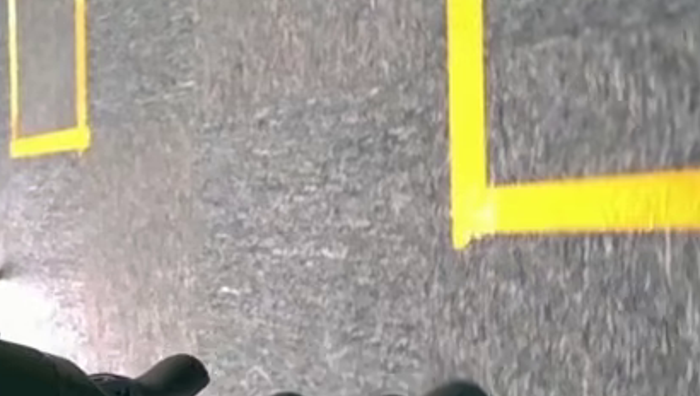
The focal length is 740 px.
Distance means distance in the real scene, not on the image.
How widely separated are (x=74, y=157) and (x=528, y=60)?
588 mm

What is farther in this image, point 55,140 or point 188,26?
point 55,140

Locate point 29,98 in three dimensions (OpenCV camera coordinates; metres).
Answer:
(-0.407, -0.127, 0.904)

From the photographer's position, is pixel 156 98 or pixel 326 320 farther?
pixel 156 98

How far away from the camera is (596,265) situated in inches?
12.04

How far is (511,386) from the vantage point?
13.30 inches

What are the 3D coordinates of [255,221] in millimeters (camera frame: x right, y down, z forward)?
(-66, 16, 502)

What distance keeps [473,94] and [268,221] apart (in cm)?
18.7

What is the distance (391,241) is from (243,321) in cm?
16.6

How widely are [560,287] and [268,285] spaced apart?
22.4 cm

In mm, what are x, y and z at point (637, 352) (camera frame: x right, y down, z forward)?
(110, 60, 292)

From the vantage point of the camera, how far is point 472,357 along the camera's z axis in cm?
35.5

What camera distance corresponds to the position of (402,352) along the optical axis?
392 mm

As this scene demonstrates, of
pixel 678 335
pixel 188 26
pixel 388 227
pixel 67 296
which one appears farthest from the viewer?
pixel 67 296

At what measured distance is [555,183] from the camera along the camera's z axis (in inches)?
12.62

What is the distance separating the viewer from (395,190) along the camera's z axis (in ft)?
1.300

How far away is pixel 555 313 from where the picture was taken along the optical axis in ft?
1.051

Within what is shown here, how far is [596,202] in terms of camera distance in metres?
0.306

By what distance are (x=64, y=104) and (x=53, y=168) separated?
0.081 meters

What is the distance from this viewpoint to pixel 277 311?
48.3 centimetres

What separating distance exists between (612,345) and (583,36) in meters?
0.125

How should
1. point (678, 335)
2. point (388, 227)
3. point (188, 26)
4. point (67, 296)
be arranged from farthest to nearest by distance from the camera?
point (67, 296) > point (188, 26) > point (388, 227) > point (678, 335)

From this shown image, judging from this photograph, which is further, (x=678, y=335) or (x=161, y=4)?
(x=161, y=4)
